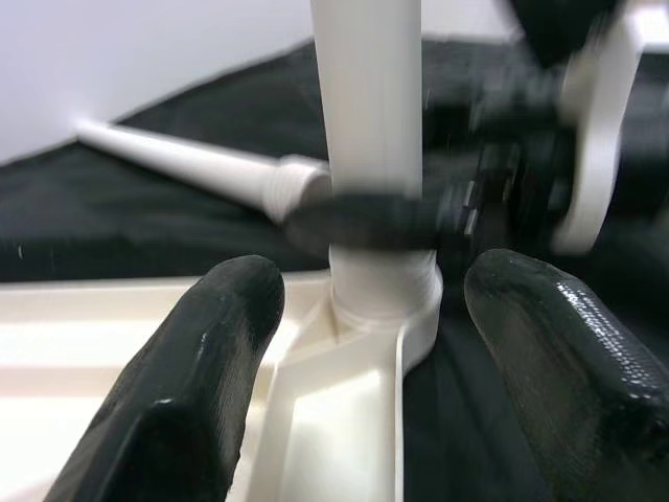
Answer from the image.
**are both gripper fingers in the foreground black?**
Yes, both are.

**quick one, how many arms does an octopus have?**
Eight

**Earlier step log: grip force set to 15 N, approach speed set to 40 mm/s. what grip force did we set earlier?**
The grip force was set to 15 N.

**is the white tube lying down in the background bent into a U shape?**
No, it's straight.

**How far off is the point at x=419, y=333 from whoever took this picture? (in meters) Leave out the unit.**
0.176

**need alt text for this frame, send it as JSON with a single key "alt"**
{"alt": "Wrist camera view of two black gripper fingers near an upright white post at the corner of a white plastic tray, with another white tube lying on black cloth behind"}

